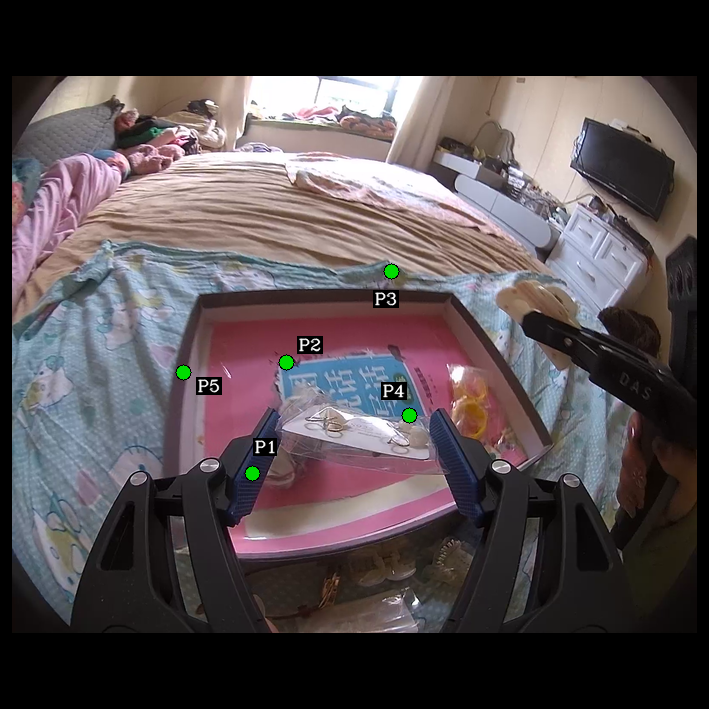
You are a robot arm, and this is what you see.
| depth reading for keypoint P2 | 237 millimeters |
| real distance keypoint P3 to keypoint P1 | 335 millimeters |
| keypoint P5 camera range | 176 millimeters |
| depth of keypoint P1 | 78 millimeters |
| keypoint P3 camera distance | 363 millimeters |
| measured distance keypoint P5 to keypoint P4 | 194 millimeters |
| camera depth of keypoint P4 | 225 millimeters |
